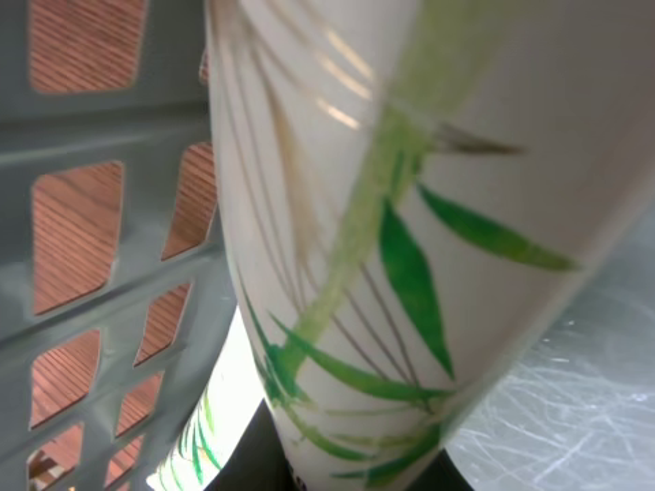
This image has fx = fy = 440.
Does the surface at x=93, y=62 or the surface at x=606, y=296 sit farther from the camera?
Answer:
the surface at x=93, y=62
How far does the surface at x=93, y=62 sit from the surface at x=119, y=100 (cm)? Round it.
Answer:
around 12cm
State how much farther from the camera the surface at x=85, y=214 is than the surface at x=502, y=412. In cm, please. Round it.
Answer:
around 9cm
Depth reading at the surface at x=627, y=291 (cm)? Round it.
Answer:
around 8cm
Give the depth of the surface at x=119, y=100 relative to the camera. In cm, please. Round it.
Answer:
around 6cm
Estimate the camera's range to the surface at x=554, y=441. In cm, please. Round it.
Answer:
around 10cm
